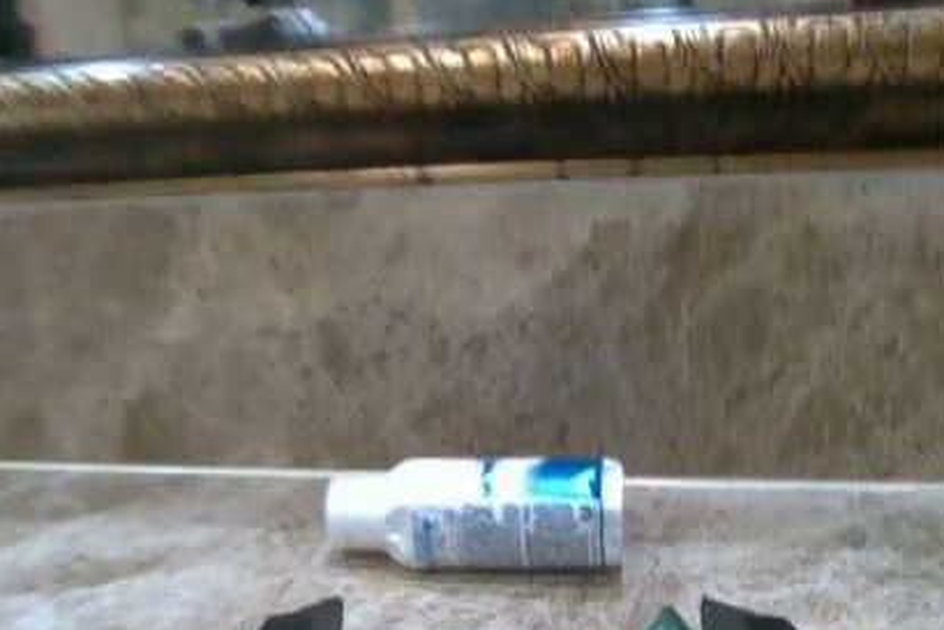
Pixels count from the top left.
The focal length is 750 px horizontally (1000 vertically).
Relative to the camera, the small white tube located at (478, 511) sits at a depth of 341 mm.
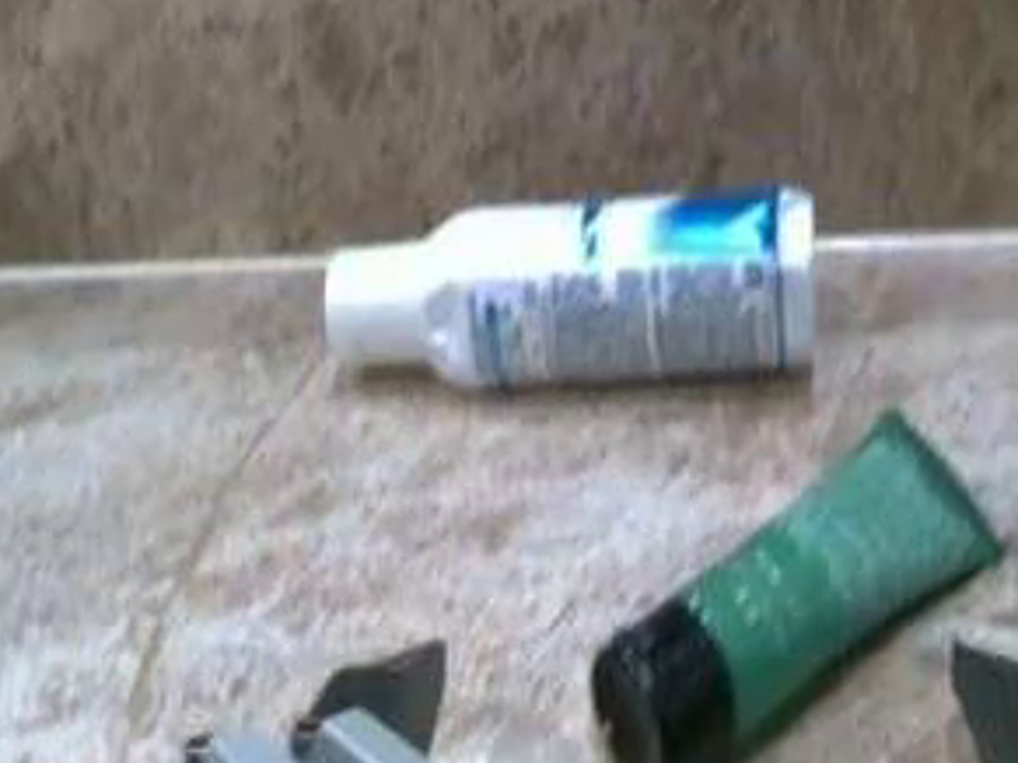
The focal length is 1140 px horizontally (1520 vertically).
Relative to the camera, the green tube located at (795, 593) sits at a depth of 226 mm.
